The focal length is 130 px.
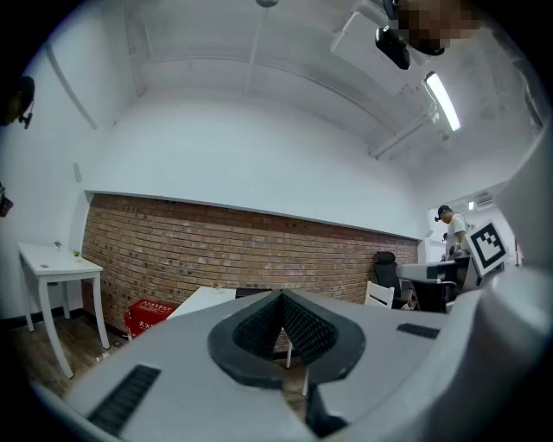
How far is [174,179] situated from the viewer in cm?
88.2

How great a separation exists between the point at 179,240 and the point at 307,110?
2.30m

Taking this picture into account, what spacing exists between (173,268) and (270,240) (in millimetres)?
874

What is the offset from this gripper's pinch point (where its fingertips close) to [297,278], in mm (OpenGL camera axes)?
(173, -470, -1040)

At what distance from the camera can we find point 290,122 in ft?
4.58

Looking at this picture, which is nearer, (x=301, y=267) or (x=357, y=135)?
(x=301, y=267)

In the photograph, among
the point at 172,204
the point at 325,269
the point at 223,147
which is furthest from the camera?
the point at 325,269

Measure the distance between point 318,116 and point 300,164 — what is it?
111.9 cm

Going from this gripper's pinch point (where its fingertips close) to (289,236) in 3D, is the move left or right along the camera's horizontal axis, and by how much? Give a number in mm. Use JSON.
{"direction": "right", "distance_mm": 102}

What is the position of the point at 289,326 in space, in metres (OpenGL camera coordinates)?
(0.009, -0.085, -0.089)

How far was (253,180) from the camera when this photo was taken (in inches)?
42.63

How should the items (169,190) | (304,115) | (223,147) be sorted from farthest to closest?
(304,115) → (223,147) → (169,190)

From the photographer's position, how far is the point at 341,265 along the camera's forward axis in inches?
51.82

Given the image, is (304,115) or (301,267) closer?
(301,267)

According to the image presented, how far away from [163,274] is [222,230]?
2.086 ft

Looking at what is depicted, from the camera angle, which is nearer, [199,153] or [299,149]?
[199,153]

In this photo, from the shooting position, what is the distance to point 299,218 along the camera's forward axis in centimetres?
118.7

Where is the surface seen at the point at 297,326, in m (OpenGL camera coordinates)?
(0.014, -0.075, -0.078)

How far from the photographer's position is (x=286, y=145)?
1281 millimetres

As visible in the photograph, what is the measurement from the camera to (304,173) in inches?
49.78

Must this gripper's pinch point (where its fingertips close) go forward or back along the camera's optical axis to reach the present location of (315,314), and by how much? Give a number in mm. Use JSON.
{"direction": "back", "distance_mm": 46}

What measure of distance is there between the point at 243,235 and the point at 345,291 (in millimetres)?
1249

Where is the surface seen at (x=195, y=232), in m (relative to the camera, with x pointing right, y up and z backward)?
(-0.694, -0.087, -0.988)

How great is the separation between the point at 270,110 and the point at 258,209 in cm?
136.2

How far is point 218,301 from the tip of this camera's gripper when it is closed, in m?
0.80

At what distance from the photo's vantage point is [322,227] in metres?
1.35

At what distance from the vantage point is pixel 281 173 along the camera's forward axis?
1.18m
